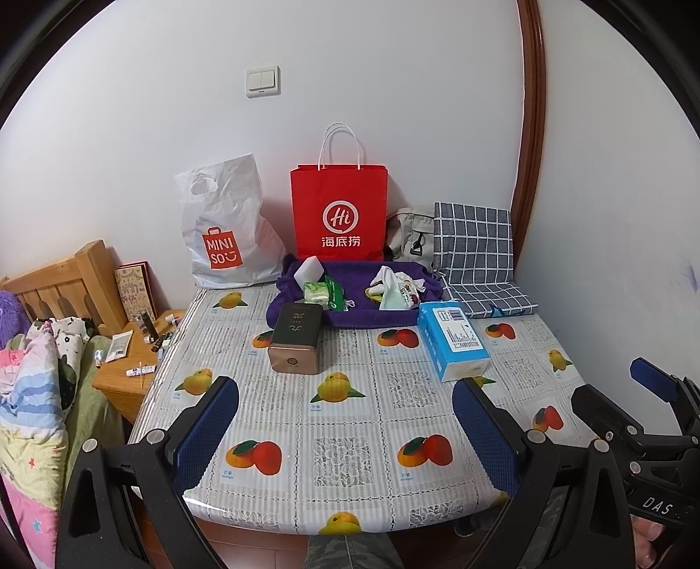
To reach the white sponge, which way would the checked cushion at (476, 263) need to slide across the image, right or left?
left
To sit in the horizontal centre of the image, should the white Miniso bag at (225, 236) move right or left?
right
If the gripper picked up the white sponge, would it bring it closer to the camera or farther from the camera to place it at the dark tin box at (296, 344)?
closer
Horizontal position check: is the white Miniso bag at (225, 236) right or left of the purple cloth tray at (371, 318) in the image?
left
Using the red paper bag at (339, 215) as the anchor, say whether the blue tissue pack is right or left of it in the image.
right
Toward the grey bag at (407, 236) in the image: is the dark tin box at (296, 344) moved up or down?
up
Relative to the grey bag at (407, 236), which way is the white Miniso bag at (225, 236) in the photo: right or left?
left
